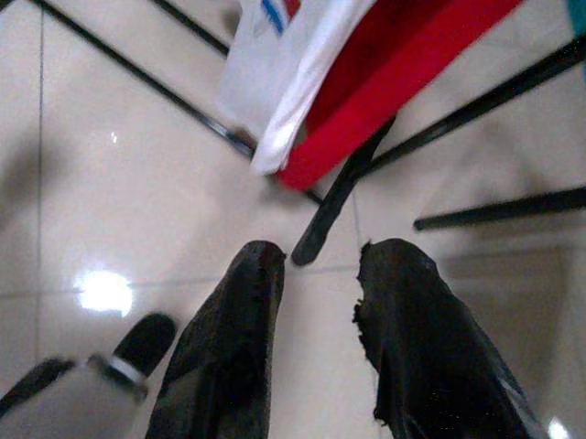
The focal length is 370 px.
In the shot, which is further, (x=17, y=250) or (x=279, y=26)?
(x=17, y=250)

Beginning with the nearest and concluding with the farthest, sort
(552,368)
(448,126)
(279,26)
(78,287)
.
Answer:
(279,26), (448,126), (78,287), (552,368)

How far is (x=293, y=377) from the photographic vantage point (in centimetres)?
67.5

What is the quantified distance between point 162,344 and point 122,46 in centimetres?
52.7

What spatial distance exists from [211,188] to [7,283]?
0.36 meters

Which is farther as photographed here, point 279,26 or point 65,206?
point 65,206

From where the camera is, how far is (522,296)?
2.822ft

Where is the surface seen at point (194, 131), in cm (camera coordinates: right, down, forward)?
(-18.1, -15.4, 67.7)

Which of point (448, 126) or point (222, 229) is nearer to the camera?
point (448, 126)

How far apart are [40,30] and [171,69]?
223 millimetres

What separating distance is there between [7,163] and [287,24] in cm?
55.5

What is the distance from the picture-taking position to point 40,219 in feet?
1.99

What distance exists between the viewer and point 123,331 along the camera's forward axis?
62.0 centimetres

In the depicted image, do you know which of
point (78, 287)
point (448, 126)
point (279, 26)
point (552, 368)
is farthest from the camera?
point (552, 368)

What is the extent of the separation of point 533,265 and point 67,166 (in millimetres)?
1014

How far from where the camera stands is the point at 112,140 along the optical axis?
2.119ft

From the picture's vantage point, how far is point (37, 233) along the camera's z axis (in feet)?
1.98

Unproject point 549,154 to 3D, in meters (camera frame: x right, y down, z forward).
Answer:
(0.651, -0.154, 0.927)

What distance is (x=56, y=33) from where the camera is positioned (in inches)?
25.17

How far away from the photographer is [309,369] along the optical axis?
0.68 meters

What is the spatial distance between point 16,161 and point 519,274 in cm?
105.2

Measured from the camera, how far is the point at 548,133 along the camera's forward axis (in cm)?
94.1

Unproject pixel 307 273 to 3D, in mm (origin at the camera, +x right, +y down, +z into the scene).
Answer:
(27, 113, 702)
